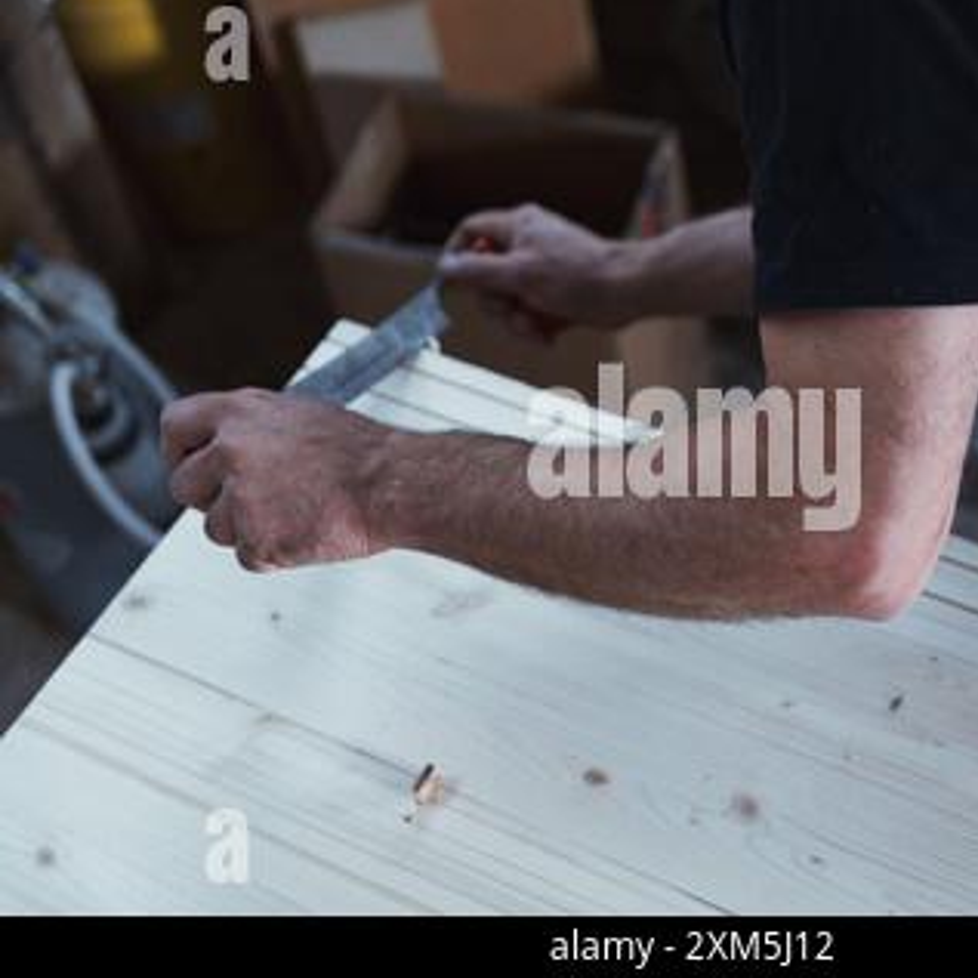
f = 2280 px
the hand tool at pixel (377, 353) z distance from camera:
147.2 cm.
